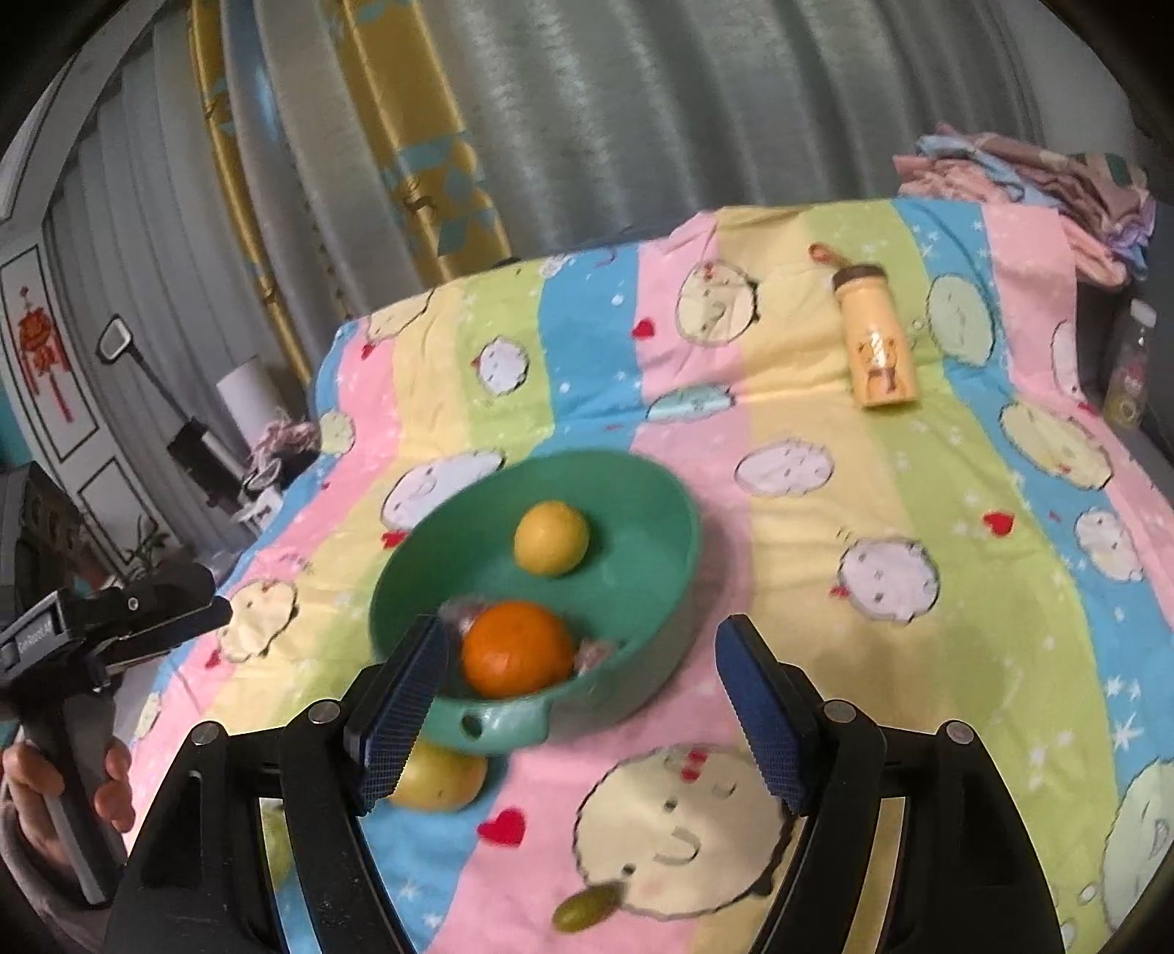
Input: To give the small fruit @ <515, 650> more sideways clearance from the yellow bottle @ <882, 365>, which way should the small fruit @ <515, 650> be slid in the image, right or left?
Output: left
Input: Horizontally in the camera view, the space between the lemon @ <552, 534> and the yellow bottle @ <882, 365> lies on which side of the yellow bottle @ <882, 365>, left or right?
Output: left
